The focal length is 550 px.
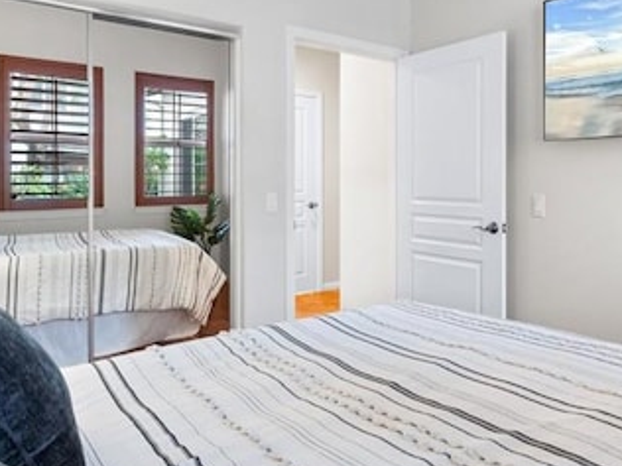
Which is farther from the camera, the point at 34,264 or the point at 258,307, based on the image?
the point at 258,307

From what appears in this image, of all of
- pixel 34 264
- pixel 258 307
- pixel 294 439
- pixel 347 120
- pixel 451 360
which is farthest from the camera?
pixel 347 120

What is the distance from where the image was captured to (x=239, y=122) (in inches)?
121

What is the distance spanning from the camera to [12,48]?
98.9 inches

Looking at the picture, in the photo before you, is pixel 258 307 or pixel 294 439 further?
pixel 258 307

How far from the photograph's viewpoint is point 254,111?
10.3 feet

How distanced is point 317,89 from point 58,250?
12.5 feet

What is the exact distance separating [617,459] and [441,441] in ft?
1.05

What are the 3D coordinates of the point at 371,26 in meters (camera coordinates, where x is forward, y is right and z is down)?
(3.57, 0.41, -1.39)

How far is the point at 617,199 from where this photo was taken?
2.67m

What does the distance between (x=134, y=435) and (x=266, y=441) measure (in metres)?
0.27

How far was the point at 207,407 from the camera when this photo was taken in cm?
132

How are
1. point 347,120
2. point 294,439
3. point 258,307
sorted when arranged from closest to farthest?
point 294,439, point 258,307, point 347,120

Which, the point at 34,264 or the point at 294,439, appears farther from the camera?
the point at 34,264

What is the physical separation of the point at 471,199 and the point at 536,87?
75 cm

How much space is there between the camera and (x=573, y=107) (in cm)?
273

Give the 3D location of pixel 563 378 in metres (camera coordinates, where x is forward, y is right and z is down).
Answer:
(1.40, 0.65, 0.37)

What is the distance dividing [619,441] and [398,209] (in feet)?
9.08

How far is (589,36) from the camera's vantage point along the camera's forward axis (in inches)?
103

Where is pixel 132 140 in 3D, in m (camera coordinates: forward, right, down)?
(2.87, -0.90, -0.48)

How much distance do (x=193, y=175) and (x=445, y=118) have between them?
1.58 m

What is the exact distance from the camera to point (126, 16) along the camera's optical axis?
2.77 m

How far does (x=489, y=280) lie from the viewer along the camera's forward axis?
317 centimetres
